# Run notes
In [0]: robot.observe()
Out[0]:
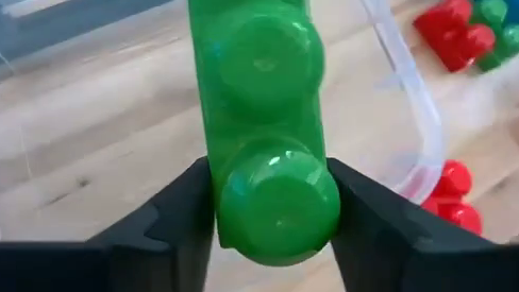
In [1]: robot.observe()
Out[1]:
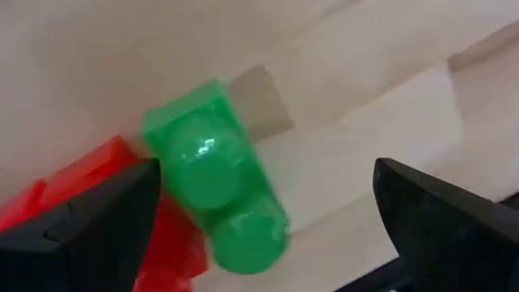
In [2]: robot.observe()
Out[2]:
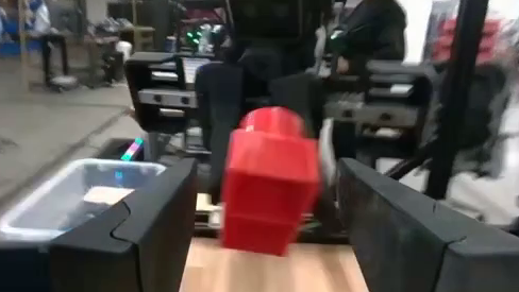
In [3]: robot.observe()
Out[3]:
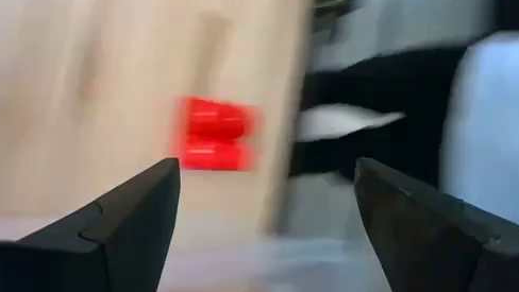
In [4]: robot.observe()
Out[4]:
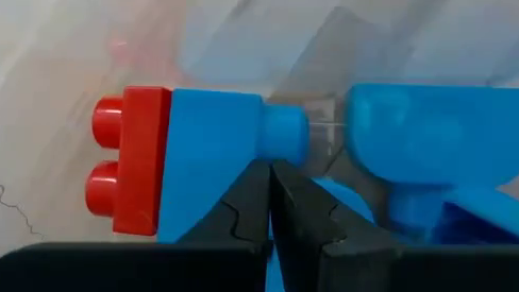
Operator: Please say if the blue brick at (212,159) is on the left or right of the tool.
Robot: left
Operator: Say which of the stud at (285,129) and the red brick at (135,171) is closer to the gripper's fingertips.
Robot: the stud
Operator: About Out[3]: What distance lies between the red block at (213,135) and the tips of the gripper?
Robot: about 7.4 inches
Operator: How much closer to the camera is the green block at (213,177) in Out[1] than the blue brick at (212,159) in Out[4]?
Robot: 1.0 inches
